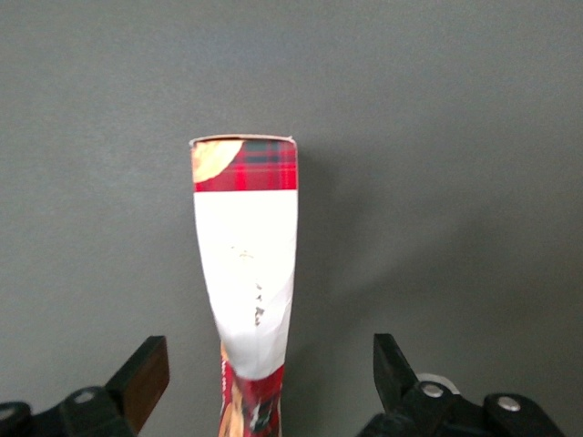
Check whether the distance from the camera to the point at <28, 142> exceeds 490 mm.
No.
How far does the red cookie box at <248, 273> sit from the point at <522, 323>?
203 mm.
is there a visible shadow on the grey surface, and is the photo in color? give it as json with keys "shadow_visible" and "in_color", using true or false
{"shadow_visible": true, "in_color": true}
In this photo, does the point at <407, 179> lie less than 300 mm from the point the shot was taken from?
Yes.
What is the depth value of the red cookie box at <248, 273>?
123 mm.
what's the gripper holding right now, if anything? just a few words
nothing, it's open
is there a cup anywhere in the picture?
no, there's no cup in view.
